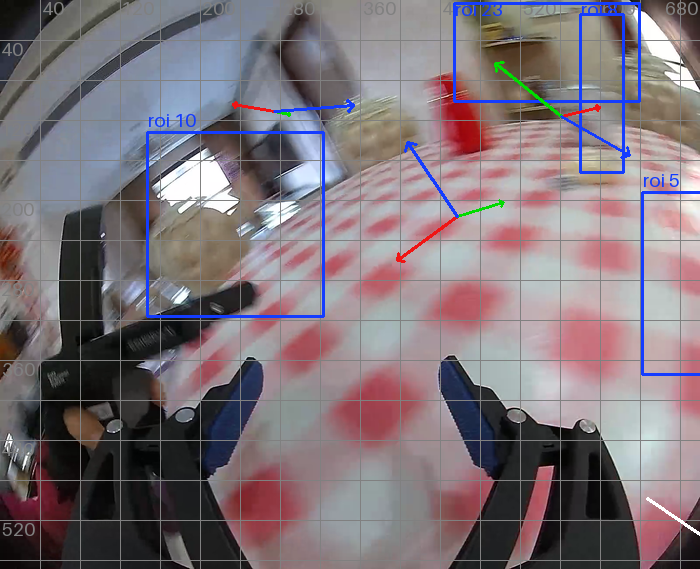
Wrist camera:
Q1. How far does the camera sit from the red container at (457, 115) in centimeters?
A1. 55.6

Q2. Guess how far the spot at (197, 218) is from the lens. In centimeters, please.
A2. 110.4

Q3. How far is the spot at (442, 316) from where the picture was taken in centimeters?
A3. 22.4

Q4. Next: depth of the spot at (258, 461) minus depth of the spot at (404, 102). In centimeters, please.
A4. -107.5

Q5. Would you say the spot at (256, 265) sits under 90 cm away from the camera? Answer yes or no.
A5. Yes.

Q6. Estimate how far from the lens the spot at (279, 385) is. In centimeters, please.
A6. 24.3

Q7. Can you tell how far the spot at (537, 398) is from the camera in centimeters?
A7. 12.8

